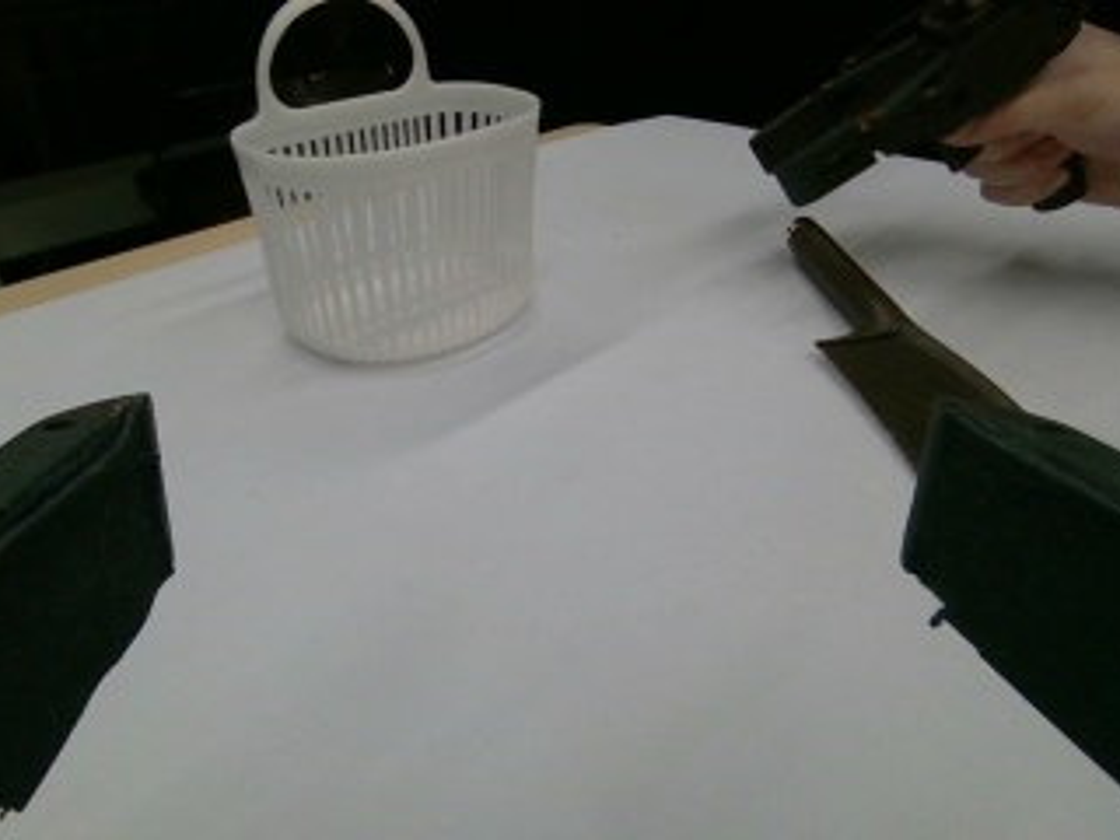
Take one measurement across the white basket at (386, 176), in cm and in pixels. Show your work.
True size ≈ 12.2 cm
Opposite edges: (243, 180), (533, 180)
Size in the image = 533 − 243 = 290 px
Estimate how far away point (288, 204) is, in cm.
30.0
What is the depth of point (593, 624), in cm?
21.2
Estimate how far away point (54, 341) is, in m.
0.37
